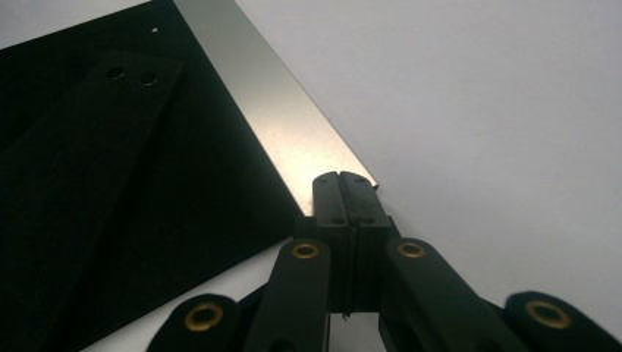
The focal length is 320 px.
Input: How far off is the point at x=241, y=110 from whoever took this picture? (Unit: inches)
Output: 4.9 inches.
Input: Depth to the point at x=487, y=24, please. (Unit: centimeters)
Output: 16.6 centimeters.
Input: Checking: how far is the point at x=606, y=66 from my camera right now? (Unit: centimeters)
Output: 15.0 centimeters.
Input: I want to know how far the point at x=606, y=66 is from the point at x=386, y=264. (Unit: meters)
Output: 0.164 meters.
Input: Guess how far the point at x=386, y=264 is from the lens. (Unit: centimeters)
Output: 6.9 centimeters.
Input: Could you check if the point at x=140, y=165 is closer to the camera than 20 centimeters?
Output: Yes.
